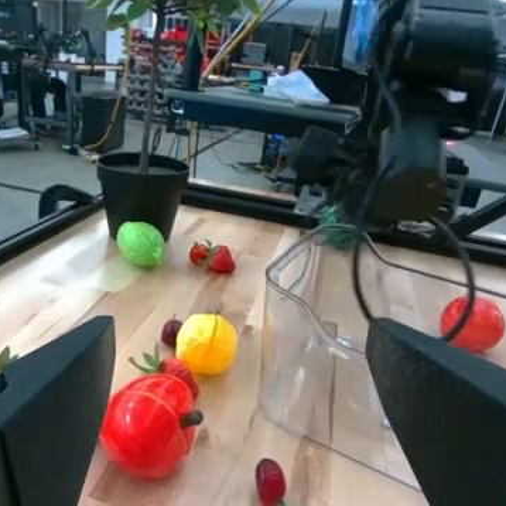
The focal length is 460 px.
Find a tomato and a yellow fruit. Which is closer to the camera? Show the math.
Tomato: at (151, 419), depth ≈ 25.9 cm
Yellow fruit: at (205, 338), depth ≈ 36.0 cm
Comparison: 25.9 < 36.0
Answer: tomato
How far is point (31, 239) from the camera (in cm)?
54.8
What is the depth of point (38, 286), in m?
0.473
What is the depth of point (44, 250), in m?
0.547
